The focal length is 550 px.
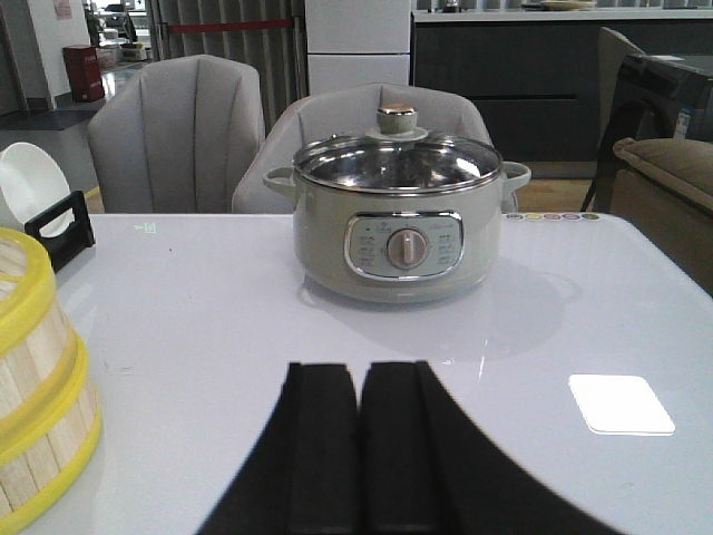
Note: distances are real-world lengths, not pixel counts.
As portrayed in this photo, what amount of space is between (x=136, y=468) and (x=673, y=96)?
6.151 feet

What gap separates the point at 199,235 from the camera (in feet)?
2.597

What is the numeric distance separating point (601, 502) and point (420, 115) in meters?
0.740

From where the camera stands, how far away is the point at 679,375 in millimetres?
498

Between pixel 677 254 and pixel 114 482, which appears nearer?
pixel 114 482

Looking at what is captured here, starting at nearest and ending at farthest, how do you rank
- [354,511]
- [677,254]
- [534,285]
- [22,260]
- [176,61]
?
[354,511]
[22,260]
[534,285]
[677,254]
[176,61]

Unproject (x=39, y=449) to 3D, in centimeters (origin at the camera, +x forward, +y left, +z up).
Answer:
(36.4, 20.6, -12.8)

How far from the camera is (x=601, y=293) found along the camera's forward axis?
2.072ft

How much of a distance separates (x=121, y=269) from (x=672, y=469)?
61.9 centimetres

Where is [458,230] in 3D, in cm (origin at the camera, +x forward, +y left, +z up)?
(55.1, -10.6, 2.5)

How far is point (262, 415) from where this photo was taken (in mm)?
458

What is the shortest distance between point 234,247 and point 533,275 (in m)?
0.394

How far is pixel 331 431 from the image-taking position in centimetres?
9.5

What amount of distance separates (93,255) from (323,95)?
49.2cm

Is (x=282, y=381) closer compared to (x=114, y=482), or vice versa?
(x=114, y=482)

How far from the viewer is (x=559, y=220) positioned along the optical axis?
832mm

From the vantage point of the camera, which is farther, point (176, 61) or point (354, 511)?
point (176, 61)

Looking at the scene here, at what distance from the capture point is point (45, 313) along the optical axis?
37.1cm

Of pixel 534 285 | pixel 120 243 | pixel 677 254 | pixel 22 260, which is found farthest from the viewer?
pixel 677 254

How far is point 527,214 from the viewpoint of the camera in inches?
33.51

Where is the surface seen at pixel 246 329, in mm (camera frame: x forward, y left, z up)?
(574, 111, -78)

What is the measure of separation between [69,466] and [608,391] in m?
0.430

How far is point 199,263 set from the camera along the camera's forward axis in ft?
2.344
